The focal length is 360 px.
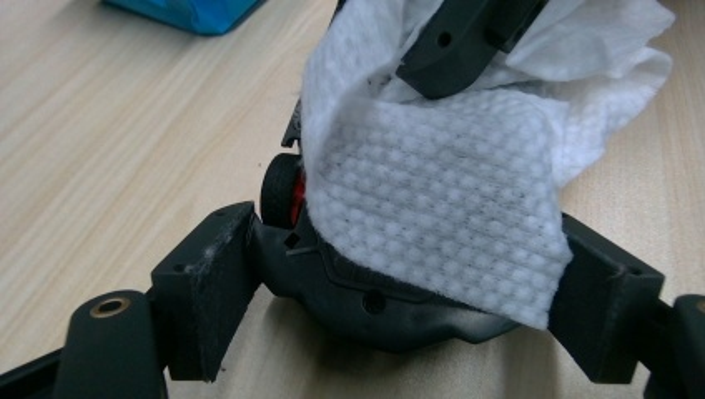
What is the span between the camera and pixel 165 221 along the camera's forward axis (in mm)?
128

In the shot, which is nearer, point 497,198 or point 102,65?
point 497,198

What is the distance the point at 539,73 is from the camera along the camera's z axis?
0.290ft

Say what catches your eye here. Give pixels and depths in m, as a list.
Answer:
- black mouse (374, 300): 0.074 m

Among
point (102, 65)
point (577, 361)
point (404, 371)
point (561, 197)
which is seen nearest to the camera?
point (577, 361)

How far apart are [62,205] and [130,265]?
4.6 cm

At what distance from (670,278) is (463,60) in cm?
8.3

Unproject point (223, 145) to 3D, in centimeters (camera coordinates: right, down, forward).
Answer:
(-5.1, -2.1, 14.5)

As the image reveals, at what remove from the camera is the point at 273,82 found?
0.16 m

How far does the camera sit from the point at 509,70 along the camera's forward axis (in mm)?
89

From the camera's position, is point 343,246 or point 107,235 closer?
point 343,246

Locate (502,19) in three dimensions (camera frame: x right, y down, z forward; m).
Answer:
(0.034, -0.040, 0.080)

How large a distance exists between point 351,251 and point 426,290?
17mm

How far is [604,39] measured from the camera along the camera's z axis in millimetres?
86

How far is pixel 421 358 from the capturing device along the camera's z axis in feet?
0.31

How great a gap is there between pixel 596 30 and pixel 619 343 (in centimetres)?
7.1

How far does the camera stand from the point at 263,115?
5.94 inches

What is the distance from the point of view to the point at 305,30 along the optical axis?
0.588 ft
